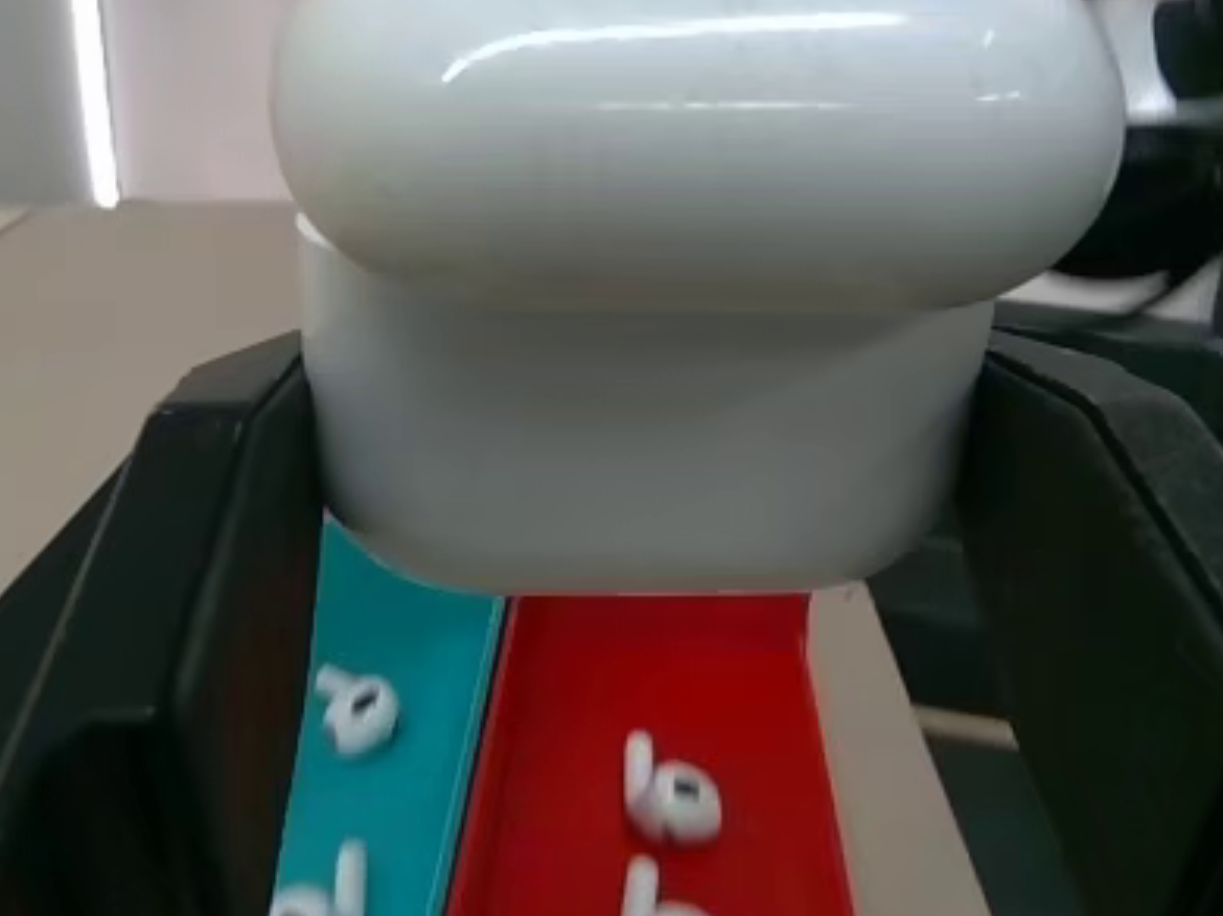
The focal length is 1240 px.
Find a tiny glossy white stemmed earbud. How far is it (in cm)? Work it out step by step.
Pixel: (362, 716)
Opposite edges: (352, 676), (370, 752)
Size in pixels = sqrt((370 - 352)^2 + (752 - 676)^2) = 78 px
True size: about 1.8 cm
Depth = focal length * true size / size in pixels = 1240 * 1.8 / 78 = 28.6 cm
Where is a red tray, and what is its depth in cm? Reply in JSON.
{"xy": [562, 685], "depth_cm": 29.4}
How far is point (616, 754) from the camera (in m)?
0.27
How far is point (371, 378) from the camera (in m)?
0.09
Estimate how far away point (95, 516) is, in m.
0.07
